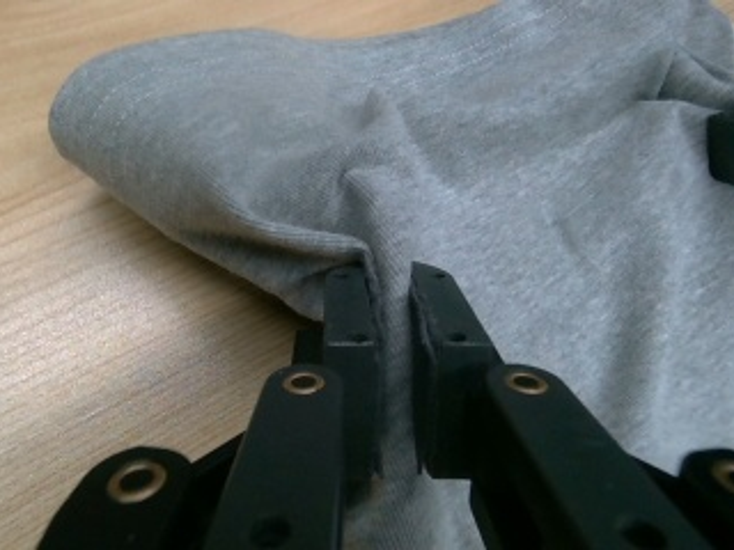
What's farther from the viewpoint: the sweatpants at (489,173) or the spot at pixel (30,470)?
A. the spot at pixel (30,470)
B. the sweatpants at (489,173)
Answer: B. the sweatpants at (489,173)
